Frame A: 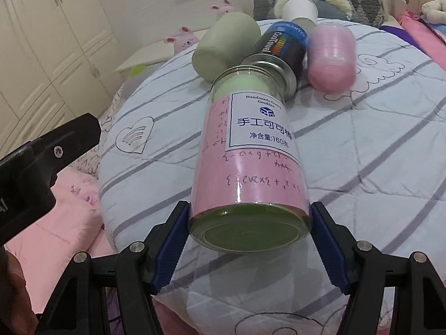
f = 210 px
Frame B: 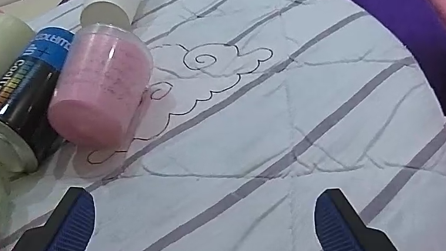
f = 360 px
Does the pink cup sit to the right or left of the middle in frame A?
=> right
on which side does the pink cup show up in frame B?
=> left
